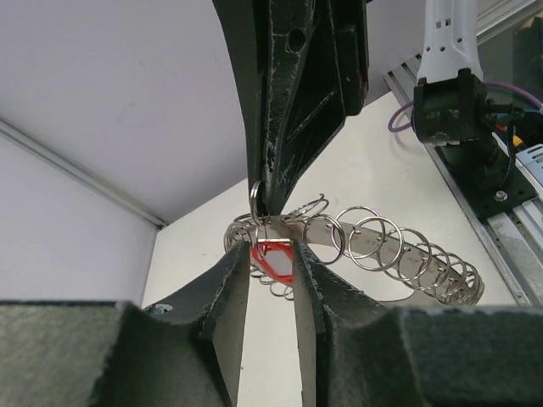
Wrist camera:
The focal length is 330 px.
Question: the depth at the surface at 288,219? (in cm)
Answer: That's 16.3 cm.

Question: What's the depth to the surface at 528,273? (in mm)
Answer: Estimated at 365 mm.

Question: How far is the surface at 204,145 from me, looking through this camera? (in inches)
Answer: Its depth is about 31.2 in.

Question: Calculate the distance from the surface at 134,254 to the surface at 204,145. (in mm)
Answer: It comes to 343 mm.

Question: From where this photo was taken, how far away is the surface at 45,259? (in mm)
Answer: It's about 676 mm away.

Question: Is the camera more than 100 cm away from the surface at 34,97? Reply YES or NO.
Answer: NO

